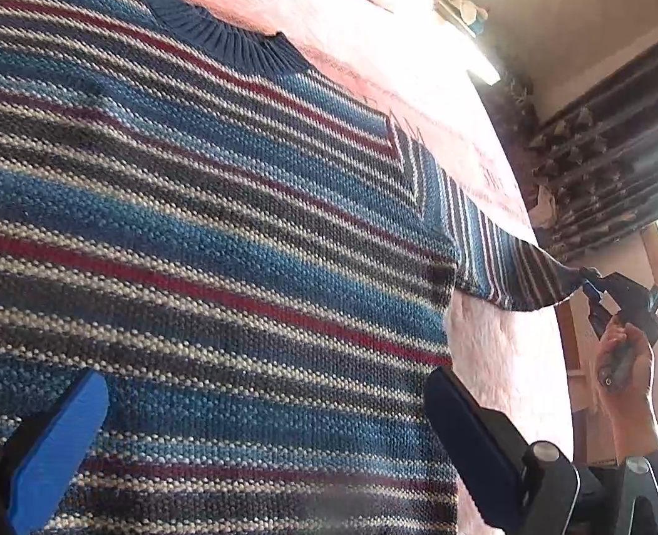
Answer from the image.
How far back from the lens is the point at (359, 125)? 38.9 cm
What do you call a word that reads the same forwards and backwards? It is called a palindrome.
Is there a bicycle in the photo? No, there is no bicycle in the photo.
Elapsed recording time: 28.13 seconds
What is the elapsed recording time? The elapsed recording time is 28.13 seconds.
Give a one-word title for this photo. Sweater
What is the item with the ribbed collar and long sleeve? It is a knitted sweater.
